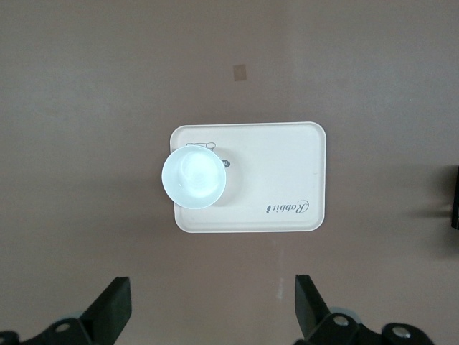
distance gripper fingertips→the white bowl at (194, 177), in cm? Just the number. 39.6
Tell me which way, left or right, the TCP should go for the cream tray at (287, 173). right
Ignoring left-right and up-down, how far ahead of the fingers along the gripper's pointing direction is the cream tray, in cm? Just the number. 39.6
